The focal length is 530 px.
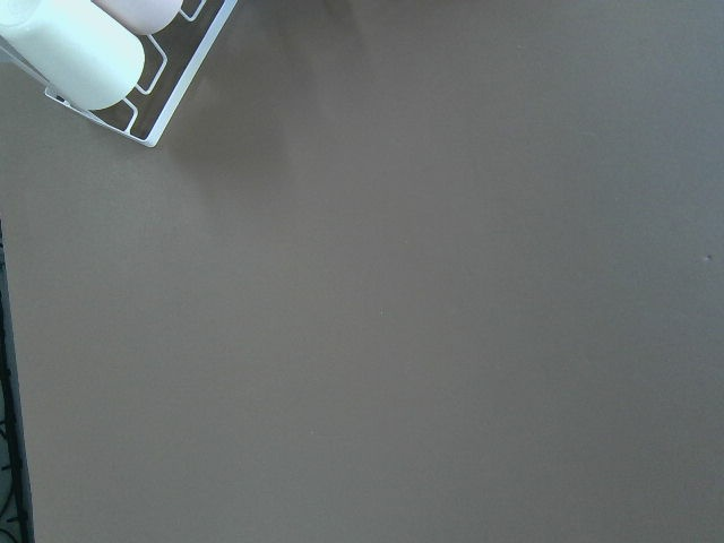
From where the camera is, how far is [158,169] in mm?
500

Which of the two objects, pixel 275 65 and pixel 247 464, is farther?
pixel 275 65

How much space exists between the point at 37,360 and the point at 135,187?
183mm

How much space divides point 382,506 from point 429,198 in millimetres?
255

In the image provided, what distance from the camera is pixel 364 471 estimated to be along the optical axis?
1.387 feet

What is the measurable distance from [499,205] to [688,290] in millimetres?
159

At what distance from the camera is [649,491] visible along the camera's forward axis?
1.274ft

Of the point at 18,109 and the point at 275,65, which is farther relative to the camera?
the point at 18,109

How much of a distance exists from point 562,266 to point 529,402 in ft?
0.37

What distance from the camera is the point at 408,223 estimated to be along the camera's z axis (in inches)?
17.81

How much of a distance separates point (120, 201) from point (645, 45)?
49.1 cm

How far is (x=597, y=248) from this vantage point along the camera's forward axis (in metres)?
0.42

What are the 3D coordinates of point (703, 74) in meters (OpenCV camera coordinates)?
(0.283, -0.167, 0.435)

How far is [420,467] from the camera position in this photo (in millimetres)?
417

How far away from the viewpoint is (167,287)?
0.48m

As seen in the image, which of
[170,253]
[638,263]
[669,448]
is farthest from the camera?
[170,253]

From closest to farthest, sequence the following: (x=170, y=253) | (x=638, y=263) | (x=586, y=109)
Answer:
(x=638, y=263)
(x=586, y=109)
(x=170, y=253)

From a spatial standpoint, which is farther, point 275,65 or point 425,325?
point 275,65

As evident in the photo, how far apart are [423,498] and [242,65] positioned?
42.0cm

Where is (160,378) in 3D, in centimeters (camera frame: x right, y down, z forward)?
(-17.8, 9.1, 46.3)

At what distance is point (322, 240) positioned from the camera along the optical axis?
1.516ft

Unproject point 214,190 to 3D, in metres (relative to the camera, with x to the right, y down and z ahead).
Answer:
(-0.137, -0.078, 0.487)

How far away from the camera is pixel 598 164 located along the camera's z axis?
1.429 feet
